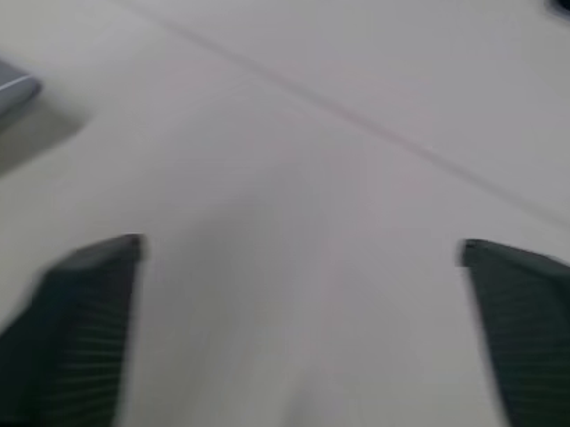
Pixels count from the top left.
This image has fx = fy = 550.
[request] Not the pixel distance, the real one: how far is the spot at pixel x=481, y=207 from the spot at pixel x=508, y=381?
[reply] About 0.187 m, straight-line.
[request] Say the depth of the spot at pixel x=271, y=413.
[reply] About 0.174 m from the camera.
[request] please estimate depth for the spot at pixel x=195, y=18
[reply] 0.329 m.
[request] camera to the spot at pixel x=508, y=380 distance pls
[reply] Somewhere near 0.086 m.
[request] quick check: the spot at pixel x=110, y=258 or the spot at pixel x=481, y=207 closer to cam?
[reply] Closer: the spot at pixel x=110, y=258
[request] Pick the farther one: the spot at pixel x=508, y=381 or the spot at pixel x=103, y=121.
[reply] The spot at pixel x=103, y=121 is further away.
